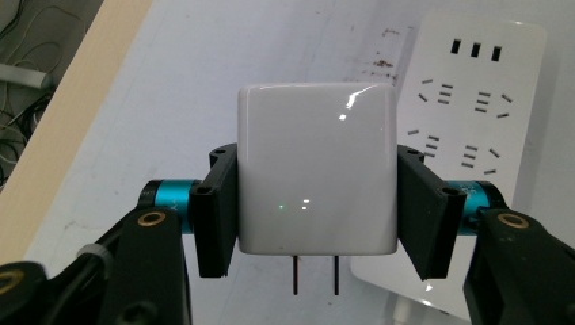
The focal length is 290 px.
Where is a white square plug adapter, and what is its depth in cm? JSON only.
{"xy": [316, 165], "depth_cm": 8.8}
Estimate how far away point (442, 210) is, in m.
0.066
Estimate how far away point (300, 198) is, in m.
0.088
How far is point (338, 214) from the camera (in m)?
0.088
